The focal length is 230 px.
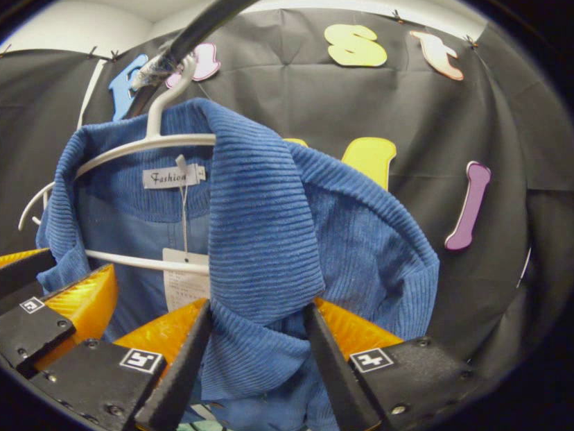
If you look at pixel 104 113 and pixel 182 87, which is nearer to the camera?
pixel 182 87

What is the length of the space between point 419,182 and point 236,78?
633 millimetres

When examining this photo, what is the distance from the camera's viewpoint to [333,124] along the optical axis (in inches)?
21.09

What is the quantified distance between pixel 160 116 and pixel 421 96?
70.2cm

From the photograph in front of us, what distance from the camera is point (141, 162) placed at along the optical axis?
13.4cm

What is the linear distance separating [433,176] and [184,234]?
617 millimetres

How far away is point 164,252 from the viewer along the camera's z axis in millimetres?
156

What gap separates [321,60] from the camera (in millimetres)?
526

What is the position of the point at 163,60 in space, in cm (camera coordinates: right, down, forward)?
(-8.2, -12.7, 10.2)

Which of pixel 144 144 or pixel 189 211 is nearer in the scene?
pixel 144 144

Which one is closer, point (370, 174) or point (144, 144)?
point (144, 144)

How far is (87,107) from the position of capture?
597 millimetres

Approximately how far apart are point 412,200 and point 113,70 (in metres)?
1.37

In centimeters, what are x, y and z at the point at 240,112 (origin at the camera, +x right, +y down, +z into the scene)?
(-12.5, -33.4, 56.4)

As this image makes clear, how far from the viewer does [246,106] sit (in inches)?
22.06

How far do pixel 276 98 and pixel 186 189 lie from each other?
1.775ft

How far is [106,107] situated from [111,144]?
3.018 ft

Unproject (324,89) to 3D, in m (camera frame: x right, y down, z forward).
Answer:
(0.118, -0.401, 0.533)

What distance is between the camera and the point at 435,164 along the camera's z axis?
19.83 inches

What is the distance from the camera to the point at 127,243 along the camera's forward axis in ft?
0.51

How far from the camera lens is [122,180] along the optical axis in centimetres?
13.8
